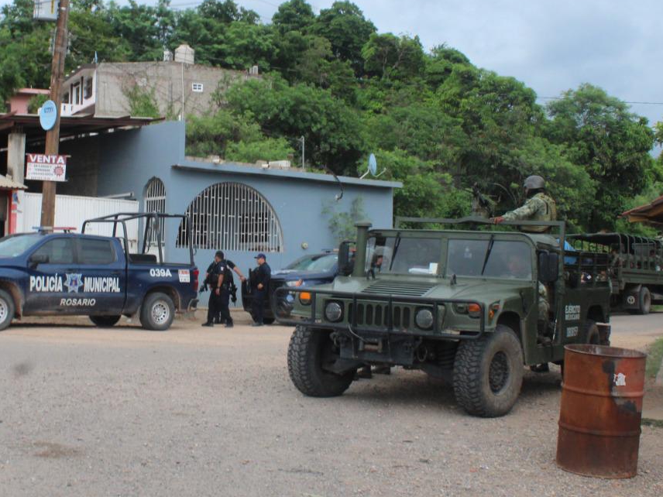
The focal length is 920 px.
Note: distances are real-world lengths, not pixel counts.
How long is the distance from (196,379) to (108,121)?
14195mm

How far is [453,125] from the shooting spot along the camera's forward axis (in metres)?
38.0

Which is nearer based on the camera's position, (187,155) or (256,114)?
(187,155)

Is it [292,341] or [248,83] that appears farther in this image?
[248,83]

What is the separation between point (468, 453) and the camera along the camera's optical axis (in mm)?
7349

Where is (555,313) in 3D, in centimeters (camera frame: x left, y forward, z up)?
(-238, 1016, -69)

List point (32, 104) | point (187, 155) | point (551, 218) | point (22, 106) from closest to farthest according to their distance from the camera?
point (551, 218) → point (187, 155) → point (32, 104) → point (22, 106)

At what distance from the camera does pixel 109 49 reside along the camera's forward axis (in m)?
49.1

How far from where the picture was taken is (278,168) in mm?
25314

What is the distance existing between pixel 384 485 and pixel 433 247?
13.5 feet

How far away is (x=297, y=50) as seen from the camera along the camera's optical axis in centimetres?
5312

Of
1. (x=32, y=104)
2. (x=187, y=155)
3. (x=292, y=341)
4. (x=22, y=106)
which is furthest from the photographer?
(x=22, y=106)

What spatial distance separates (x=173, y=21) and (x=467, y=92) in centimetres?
1983

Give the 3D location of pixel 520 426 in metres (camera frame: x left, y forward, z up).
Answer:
(-1.70, 8.63, -1.61)

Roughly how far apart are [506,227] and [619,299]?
1329cm

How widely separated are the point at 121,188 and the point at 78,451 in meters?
18.7

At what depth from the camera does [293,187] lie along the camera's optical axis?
83.1 ft

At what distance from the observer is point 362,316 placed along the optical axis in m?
8.78

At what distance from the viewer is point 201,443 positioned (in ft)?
23.0

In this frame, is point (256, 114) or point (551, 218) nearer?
point (551, 218)

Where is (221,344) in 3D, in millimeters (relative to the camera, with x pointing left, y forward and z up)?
(1763, 14647, -1533)

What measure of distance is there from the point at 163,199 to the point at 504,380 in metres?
15.1

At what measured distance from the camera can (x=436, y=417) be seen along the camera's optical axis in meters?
8.81
